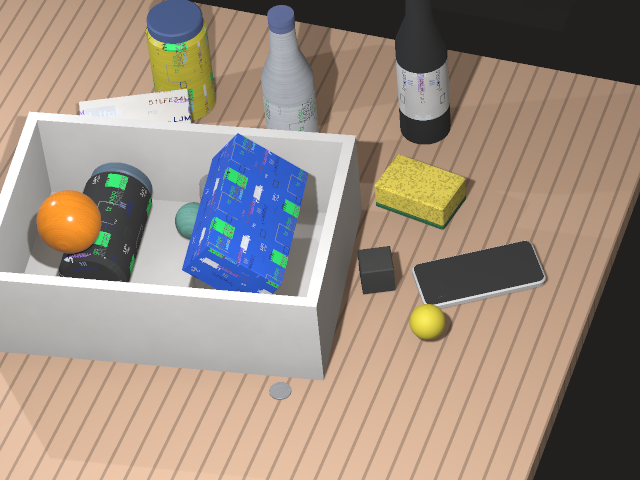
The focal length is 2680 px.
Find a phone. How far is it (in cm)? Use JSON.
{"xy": [479, 274], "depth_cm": 300.5}
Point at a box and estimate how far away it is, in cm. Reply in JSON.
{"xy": [245, 219], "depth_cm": 291.3}
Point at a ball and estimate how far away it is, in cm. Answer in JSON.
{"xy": [427, 321], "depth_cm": 292.6}
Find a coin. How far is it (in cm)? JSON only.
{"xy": [280, 390], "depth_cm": 291.6}
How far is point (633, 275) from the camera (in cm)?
399.8
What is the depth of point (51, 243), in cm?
293.9
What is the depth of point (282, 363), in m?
2.92
